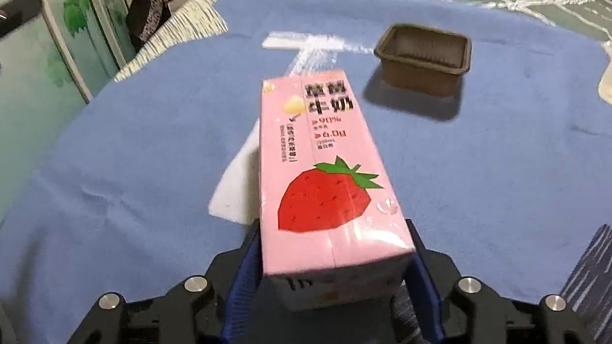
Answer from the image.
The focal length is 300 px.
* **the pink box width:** 0.046 meters
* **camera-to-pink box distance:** 0.093 meters
